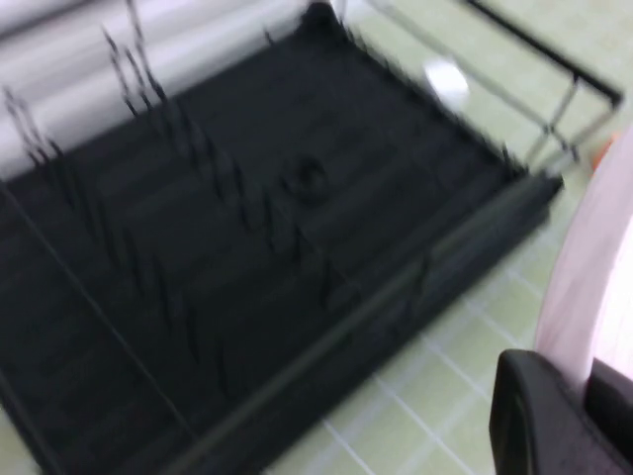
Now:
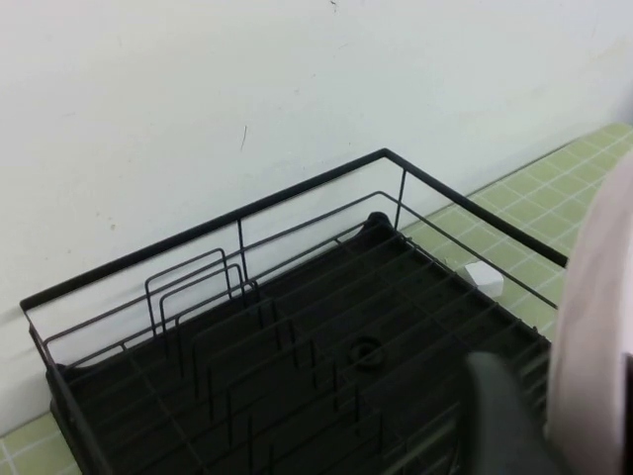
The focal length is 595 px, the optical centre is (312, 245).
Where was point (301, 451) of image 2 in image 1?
[229, 300]
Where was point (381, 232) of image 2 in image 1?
[323, 28]
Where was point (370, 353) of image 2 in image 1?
[311, 181]
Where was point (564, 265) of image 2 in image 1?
[557, 65]
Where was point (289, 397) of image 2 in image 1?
[212, 235]
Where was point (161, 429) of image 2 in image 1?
[50, 279]
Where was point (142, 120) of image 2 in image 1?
out of view
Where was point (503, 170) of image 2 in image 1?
out of view
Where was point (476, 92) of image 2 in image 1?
out of view
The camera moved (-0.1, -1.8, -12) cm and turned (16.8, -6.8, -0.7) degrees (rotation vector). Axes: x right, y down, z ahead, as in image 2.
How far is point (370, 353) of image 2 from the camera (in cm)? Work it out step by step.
Match in image 1: (311, 181)
Lens distortion: small
Without the rotation = (311, 181) rotated by (-16.8, 6.8, 0.7) degrees = (383, 358)
Shift in x = 383 - 370 = 13 px
Pixels from centre = 383 - 312 = 71 px
Depth = (focal length × move right - pixels from centre × move ahead) / shift = (595 × (-0.1) - 71 × (-12)) / 13 = (-59.5 - (-852)) / 13 = 792.5 / 13 = 61.0 cm
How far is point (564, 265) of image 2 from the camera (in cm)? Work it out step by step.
Match in image 1: (557, 65)
Lens distortion: small
Without the rotation = (557, 65) rotated by (-16.8, 6.8, 0.7) degrees = (633, 243)
Shift in x = 633 - 564 = 69 px
Pixels from centre = 633 - 312 = 321 px
Depth = (focal length × move right - pixels from centre × move ahead) / shift = (595 × (-0.1) - 321 × (-12)) / 69 = (-59.5 - (-3852)) / 69 = 3792.5 / 69 = 55.0 cm
